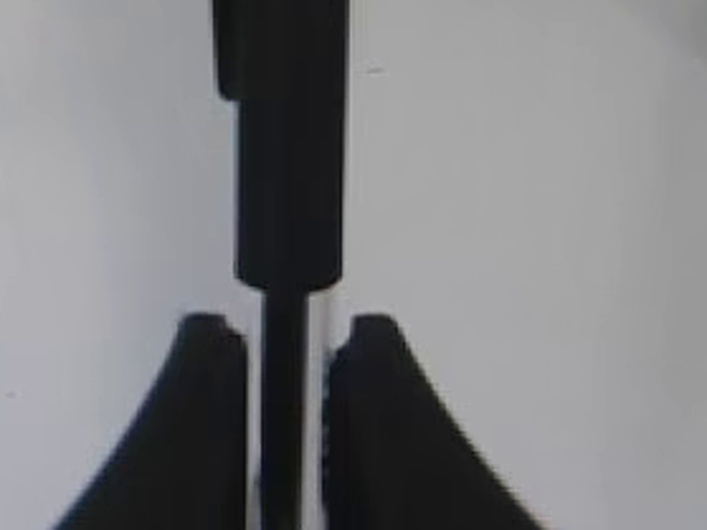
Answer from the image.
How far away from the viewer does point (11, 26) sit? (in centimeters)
32.5 cm
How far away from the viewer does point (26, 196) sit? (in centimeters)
33.1 cm
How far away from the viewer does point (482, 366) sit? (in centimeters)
33.7 cm
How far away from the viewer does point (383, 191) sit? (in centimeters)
33.0 cm
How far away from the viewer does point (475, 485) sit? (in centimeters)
9.0 cm
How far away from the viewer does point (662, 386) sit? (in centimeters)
33.7 cm
